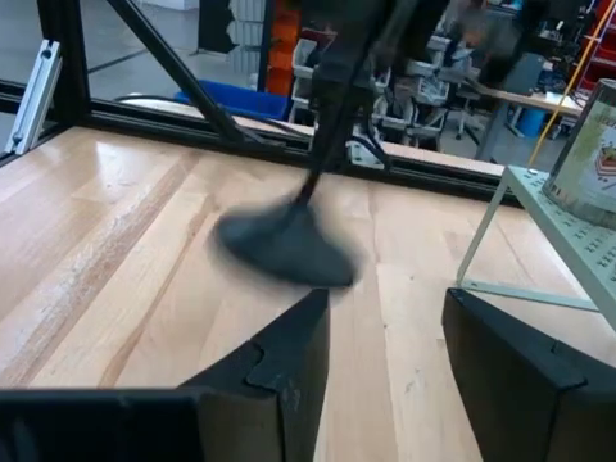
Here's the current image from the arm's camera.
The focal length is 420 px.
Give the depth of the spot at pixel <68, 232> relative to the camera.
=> Roughly 40.2cm from the viewpoint.
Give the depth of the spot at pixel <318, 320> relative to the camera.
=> Roughly 8.4cm from the viewpoint.
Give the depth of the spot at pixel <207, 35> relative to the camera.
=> Roughly 359.9cm from the viewpoint.
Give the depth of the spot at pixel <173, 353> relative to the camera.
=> Roughly 30.2cm from the viewpoint.
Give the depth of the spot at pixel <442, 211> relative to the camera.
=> Roughly 56.2cm from the viewpoint.
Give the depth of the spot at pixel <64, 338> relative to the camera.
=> Roughly 30.1cm from the viewpoint.
